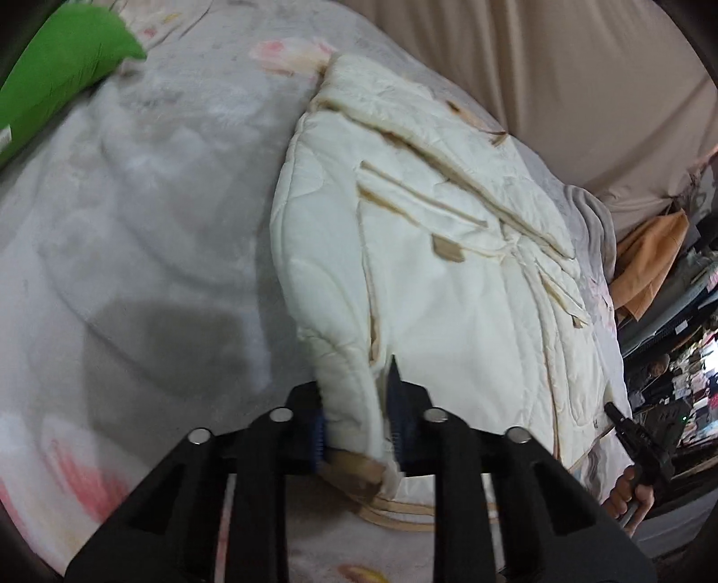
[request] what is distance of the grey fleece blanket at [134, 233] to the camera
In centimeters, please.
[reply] Around 10.8 cm.
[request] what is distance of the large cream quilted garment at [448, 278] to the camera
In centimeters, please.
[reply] Around 19.4 cm.
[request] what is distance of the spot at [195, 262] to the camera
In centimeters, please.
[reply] Around 12.2 cm.
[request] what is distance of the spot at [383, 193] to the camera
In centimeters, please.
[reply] Around 19.5 cm.
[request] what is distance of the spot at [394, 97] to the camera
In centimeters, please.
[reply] Around 26.0 cm.
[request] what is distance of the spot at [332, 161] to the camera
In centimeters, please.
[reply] Around 16.7 cm.
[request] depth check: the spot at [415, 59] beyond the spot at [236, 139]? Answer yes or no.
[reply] Yes.
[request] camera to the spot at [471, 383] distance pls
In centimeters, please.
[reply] The depth is 16.2 cm.
